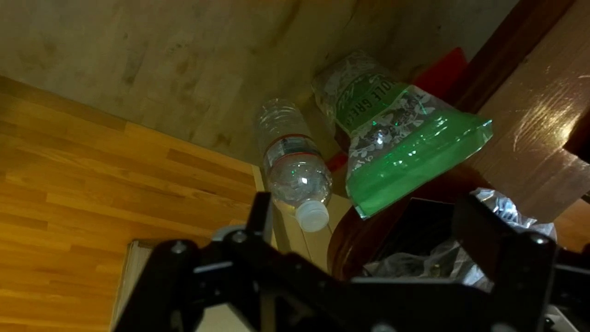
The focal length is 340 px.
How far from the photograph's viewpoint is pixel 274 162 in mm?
332

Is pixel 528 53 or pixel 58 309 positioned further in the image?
pixel 58 309

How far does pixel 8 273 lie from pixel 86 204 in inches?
22.45

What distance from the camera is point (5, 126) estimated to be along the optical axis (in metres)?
1.224

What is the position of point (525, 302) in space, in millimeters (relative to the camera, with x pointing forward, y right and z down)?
(79, 53, 31)

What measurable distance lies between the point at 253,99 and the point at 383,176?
8.46 inches

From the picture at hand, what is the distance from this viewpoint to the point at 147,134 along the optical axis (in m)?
1.373

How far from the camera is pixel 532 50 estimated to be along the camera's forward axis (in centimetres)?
29.7

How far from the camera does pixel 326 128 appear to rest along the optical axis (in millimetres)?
477

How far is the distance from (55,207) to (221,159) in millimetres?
737

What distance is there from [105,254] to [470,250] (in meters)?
1.889

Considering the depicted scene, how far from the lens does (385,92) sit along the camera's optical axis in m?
0.316

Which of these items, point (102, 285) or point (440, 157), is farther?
point (102, 285)

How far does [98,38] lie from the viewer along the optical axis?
0.349m

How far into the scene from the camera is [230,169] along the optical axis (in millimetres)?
1564

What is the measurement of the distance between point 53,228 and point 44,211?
0.102 m

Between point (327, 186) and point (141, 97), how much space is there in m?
0.243

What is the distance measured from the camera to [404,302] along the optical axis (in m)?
0.088

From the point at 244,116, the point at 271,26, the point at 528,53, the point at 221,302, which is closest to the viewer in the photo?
the point at 221,302

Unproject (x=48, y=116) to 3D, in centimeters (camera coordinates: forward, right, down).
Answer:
(124.0, -91.3, -18.7)

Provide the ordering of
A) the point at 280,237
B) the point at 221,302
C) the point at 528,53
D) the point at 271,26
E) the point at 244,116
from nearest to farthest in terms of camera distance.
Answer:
the point at 221,302 < the point at 528,53 < the point at 271,26 < the point at 244,116 < the point at 280,237

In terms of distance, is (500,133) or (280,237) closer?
(500,133)

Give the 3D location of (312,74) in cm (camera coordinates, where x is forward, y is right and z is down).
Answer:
(42.6, 1.9, -11.8)
